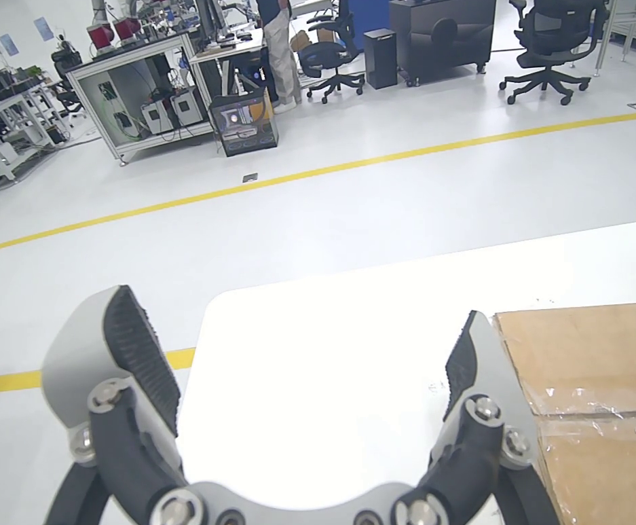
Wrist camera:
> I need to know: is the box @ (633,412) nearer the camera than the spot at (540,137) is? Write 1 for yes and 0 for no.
1
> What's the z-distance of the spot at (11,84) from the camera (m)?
3.968 m
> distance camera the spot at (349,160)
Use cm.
246.4 cm
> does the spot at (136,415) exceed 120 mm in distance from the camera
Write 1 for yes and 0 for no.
0
